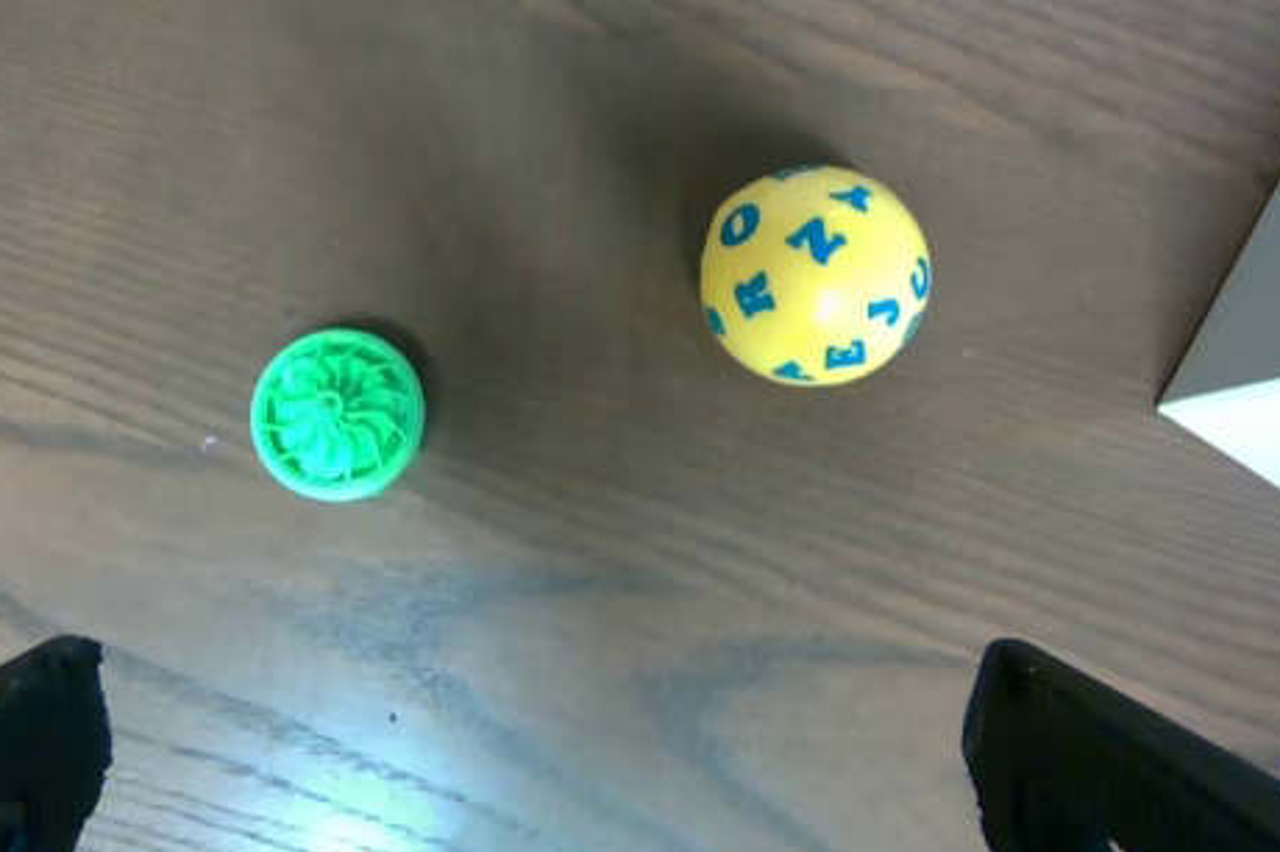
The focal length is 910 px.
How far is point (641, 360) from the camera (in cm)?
30.1
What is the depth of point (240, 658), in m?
0.280
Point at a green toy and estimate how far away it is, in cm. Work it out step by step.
Location: (340, 396)
Edge pixels: (251, 414), (424, 414)
Size in pixels = 424 - 251 = 173 px
Physical size ≈ 5.1 cm
Distance from the camera = focal length * physical size / size in pixels = 910 * 5.1 / 173 = 26.8 cm
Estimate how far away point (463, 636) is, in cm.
28.3
